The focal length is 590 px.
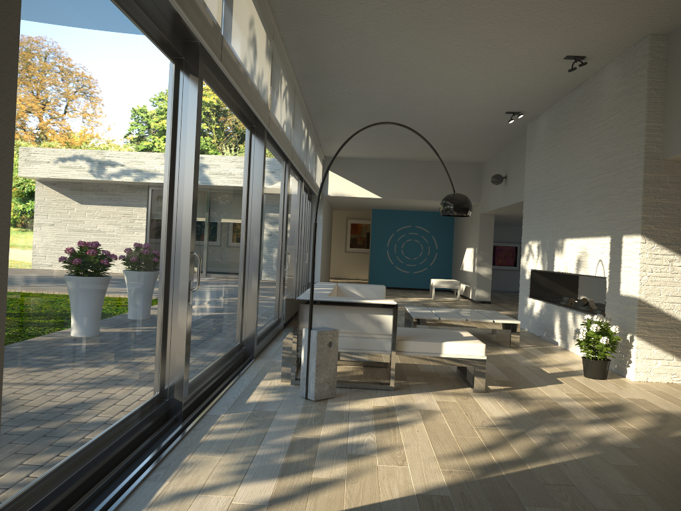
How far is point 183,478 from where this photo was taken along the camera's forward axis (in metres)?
2.57

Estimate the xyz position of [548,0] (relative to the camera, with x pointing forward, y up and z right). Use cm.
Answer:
(462, 193, 163)

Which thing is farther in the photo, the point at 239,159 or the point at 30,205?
the point at 239,159

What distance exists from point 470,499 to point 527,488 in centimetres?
33

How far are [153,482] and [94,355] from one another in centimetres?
60

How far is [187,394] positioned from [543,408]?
7.82 feet

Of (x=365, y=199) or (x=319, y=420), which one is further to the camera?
(x=365, y=199)

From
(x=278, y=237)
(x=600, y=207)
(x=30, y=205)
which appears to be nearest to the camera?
(x=30, y=205)

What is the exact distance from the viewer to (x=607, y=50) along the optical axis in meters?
5.63

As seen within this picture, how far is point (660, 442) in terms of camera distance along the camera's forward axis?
3434mm

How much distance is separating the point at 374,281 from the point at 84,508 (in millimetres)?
14218

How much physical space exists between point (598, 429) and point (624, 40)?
3.60 m

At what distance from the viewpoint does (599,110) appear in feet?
20.3

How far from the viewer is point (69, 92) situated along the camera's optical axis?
7.27ft

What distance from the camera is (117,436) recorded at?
2.77 m

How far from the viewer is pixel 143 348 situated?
123 inches

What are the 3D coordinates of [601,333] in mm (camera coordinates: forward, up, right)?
(5181, -747, 2293)

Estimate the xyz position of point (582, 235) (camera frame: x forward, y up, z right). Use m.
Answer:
(6.49, 0.14, 2.67)

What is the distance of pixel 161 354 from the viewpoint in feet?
11.2

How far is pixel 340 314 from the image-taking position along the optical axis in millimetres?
4480

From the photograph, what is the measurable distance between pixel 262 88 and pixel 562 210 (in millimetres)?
4151

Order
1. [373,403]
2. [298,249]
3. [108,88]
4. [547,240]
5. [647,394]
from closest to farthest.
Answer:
[108,88], [373,403], [647,394], [547,240], [298,249]

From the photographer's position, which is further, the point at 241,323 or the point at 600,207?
the point at 600,207
